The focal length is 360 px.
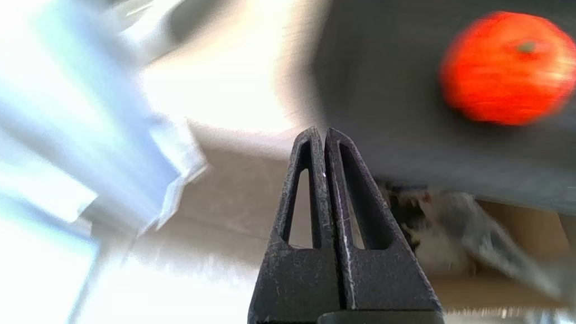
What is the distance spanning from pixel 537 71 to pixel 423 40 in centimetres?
11.0

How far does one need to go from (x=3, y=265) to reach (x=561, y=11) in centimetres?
108.8

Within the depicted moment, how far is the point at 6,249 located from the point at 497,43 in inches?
39.85

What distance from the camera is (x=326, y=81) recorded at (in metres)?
0.292

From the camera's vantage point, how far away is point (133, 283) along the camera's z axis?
112.2 cm

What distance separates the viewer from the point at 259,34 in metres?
0.342

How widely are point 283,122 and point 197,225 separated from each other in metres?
0.967

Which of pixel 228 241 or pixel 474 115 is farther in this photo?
pixel 228 241

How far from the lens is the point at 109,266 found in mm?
1149

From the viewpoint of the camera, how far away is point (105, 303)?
1.100 meters

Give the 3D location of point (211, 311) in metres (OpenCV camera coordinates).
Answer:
(-0.225, 0.436, 1.065)

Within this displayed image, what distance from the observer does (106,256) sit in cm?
116.4

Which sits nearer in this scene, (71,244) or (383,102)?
(383,102)

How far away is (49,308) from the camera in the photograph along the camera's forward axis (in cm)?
97.5

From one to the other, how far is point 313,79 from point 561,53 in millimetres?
167

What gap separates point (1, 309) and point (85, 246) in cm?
26.0

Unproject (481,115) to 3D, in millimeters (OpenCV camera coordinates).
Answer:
(141, -34, 259)

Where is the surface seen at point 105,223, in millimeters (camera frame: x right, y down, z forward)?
(-608, 203, 1208)

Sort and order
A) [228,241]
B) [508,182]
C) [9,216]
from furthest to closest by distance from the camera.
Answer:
[228,241] > [9,216] > [508,182]

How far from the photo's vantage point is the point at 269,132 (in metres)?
0.296

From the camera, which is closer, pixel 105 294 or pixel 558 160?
pixel 558 160

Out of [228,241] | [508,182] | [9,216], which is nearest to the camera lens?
[508,182]

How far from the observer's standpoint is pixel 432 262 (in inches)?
39.78
